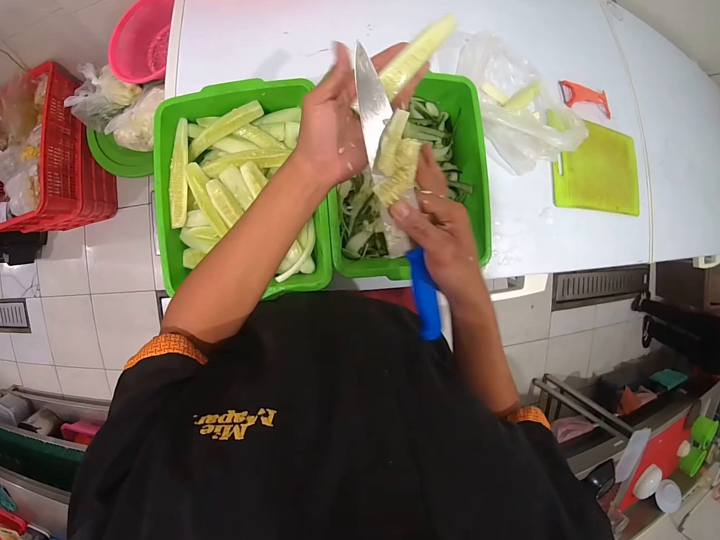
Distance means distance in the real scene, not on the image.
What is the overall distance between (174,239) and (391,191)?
0.335 m

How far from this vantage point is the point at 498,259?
0.604 m

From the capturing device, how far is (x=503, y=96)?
1.848 feet

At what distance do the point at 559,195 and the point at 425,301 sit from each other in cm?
46.1

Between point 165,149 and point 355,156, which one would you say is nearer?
point 355,156

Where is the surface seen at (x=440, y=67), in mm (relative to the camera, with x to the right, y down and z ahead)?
(154, -372, 541)

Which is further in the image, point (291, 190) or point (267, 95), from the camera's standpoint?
point (267, 95)

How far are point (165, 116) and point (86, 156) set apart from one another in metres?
1.050

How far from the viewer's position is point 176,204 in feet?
1.388

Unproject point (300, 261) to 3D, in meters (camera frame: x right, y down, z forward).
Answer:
(-0.082, -0.012, 0.471)

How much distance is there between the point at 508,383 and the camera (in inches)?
14.84

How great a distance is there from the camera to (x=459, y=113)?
1.645 feet

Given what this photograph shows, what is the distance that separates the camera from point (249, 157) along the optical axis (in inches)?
17.21

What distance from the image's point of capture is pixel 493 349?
1.181ft

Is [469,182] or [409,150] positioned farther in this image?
[469,182]

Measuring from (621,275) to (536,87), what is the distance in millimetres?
1950

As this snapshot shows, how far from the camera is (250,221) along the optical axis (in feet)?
1.053

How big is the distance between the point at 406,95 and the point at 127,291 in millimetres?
1539

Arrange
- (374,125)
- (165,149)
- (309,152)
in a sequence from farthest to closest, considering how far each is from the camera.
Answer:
(165,149), (309,152), (374,125)

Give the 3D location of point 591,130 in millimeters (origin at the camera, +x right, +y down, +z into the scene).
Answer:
(551, -329, 623)

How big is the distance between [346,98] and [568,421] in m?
1.525

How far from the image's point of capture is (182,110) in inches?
16.27

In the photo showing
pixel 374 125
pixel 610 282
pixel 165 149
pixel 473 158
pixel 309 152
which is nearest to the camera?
pixel 374 125
